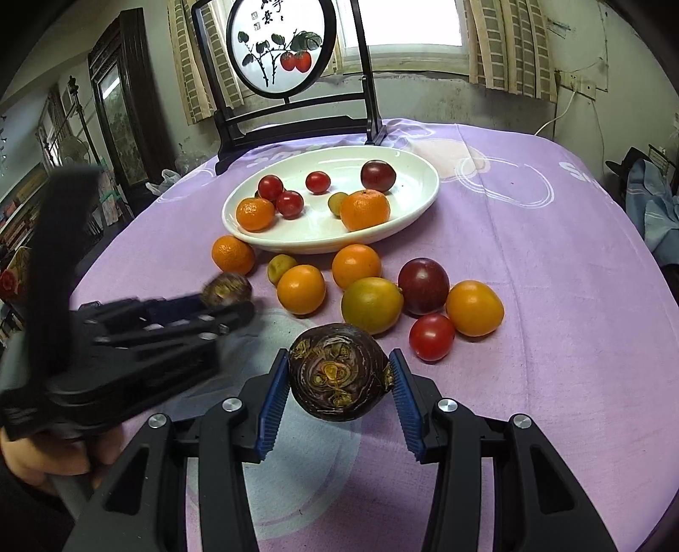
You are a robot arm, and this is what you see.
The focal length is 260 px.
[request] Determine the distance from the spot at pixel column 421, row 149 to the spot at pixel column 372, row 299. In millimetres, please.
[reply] 336 millimetres.
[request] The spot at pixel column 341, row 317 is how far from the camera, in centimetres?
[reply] 19.2 centimetres.
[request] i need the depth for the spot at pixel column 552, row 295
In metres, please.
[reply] 0.164 metres.
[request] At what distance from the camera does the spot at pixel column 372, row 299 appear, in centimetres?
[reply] 16.1 centimetres.
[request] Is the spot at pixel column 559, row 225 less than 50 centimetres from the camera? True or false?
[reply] True.
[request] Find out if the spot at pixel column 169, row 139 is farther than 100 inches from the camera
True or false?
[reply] False.
